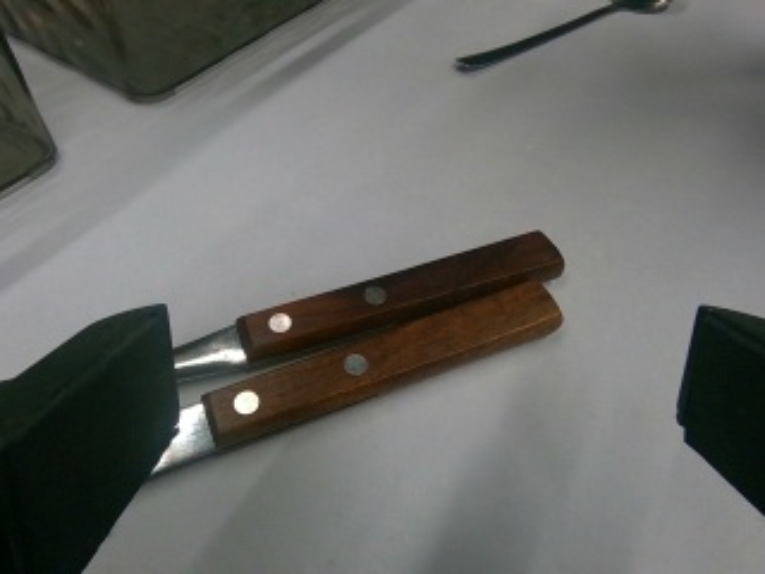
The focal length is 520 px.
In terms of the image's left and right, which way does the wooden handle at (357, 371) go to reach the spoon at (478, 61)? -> Right.
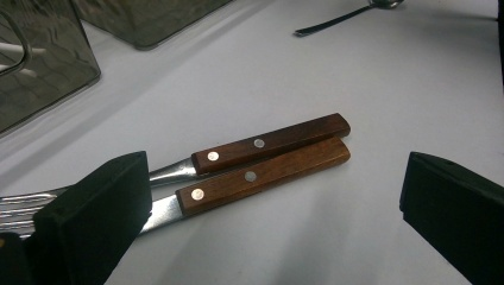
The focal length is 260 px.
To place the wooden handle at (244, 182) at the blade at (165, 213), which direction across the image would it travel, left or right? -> Left.
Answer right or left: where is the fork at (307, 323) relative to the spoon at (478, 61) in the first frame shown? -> Left.
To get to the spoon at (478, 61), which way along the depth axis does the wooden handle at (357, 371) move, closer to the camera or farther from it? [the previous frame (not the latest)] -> Farther.
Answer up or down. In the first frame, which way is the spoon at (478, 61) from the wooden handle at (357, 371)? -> Up.
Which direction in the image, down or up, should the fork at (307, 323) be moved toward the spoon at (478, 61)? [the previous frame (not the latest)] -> Up.
